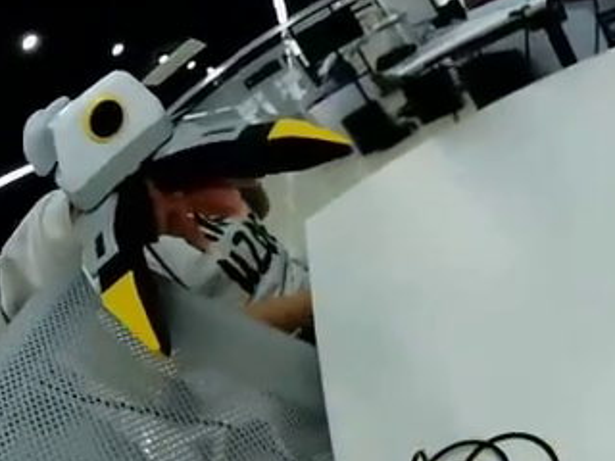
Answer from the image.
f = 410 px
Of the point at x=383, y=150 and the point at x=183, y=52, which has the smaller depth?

The point at x=383, y=150

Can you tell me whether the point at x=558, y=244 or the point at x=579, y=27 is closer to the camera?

The point at x=558, y=244

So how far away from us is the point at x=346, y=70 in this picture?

326 centimetres

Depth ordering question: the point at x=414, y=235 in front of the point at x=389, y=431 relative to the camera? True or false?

False

